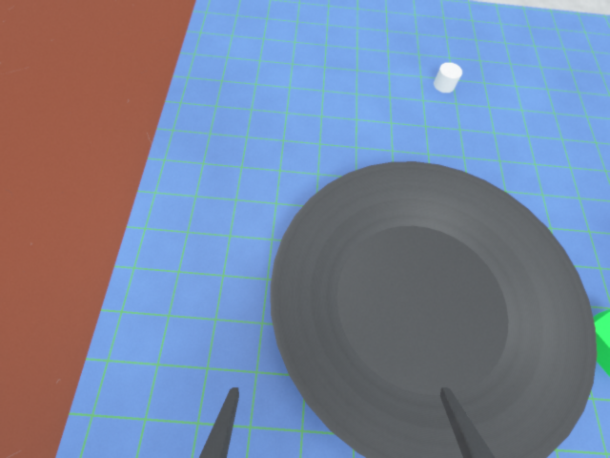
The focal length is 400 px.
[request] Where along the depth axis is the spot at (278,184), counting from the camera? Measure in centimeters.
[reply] 28 cm.
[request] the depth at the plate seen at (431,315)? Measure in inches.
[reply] Roughly 9 in from the viewpoint.
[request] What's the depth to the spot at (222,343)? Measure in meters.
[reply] That's 0.23 m.
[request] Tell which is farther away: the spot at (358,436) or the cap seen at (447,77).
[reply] Probably the cap seen at (447,77).
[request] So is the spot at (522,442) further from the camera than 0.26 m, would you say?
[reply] No.
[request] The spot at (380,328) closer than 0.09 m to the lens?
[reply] No.
